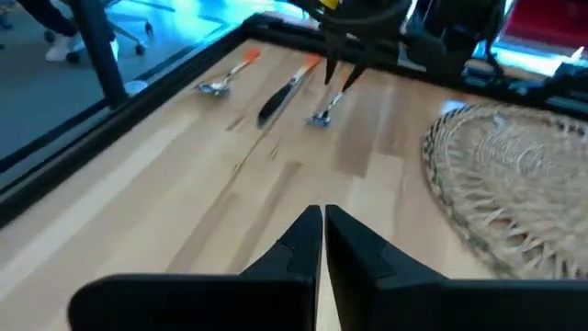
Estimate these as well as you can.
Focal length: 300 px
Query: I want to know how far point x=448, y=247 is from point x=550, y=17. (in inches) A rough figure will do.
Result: About 136 in.
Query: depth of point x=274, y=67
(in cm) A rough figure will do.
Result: About 49 cm.
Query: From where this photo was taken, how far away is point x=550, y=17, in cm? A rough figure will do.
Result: About 261 cm.
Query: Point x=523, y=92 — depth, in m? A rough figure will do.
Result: About 0.49 m.
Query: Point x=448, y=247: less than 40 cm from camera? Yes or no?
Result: Yes.
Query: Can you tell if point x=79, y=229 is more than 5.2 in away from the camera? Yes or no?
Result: Yes.
